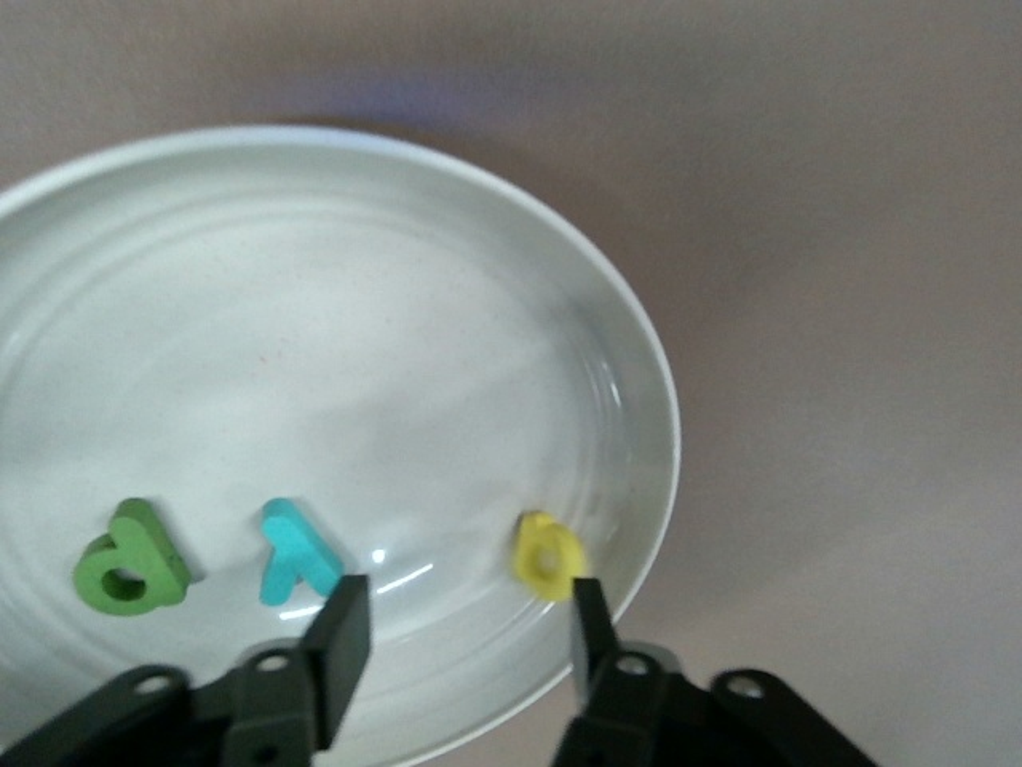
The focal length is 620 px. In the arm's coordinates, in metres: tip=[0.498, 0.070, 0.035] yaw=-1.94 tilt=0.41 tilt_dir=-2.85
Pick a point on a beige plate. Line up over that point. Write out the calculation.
Beige plate: pixel (320, 270)
Spot straight below the gripper: (450, 531)
Gap right in the picture ≈ -0.027 m
Gap up in the picture ≈ 0.087 m
Picture right, in the arm's axes = (cos(yaw), sin(yaw)) = (cos(-1.94), sin(-1.94)) = (-0.361, -0.933)
Picture up, in the arm's axes = (-sin(yaw), cos(yaw)) = (0.933, -0.361)
Move = gap right × picture right + gap up × picture up = -0.027 × (-0.361, -0.933) + 0.087 × (0.933, -0.361) = (0.091, -0.006) m
Goal = tip + move = (0.498, 0.070) + (0.091, -0.006) = (0.589, 0.064) m
Distance to move = √(0.091² + (-0.006)²) = 0.091 m
Lined up before moving (within 0.02 m)? 0.091 ≥ 0.02, so no
